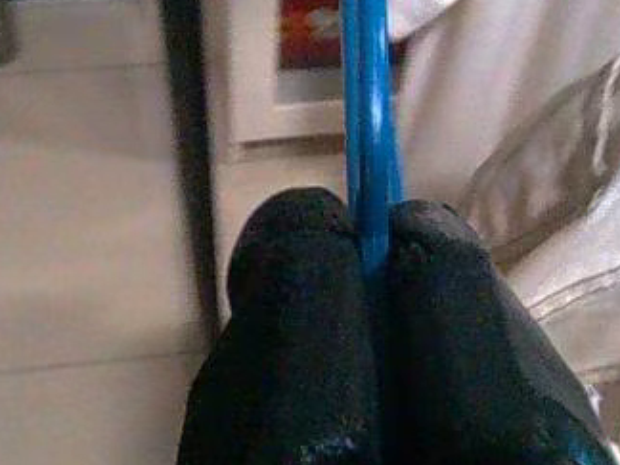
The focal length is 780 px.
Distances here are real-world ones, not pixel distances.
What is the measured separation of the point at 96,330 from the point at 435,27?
0.586 meters

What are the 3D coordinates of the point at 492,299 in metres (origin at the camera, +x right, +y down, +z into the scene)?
(0.017, 0.006, 0.072)

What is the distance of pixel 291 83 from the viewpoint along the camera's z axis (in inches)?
41.69

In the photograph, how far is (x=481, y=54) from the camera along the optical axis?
1.734 ft

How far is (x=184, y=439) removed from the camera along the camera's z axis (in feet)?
0.236

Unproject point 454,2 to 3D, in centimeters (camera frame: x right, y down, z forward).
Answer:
(9.8, -15.5, 51.7)

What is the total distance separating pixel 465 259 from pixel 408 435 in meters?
0.020

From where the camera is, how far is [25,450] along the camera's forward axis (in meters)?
0.866

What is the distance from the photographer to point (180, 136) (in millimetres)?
440

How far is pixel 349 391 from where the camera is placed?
0.064 metres

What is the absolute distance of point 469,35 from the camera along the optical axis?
1.724 feet

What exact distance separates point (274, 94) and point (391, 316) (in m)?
0.944

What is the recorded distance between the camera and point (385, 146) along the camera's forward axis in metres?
0.087

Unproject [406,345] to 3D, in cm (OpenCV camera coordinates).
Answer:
(0.9, 1.0, 7.1)

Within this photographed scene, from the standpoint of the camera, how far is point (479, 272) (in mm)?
76

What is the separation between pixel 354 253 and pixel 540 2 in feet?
1.453

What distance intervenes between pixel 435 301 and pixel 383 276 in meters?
0.012
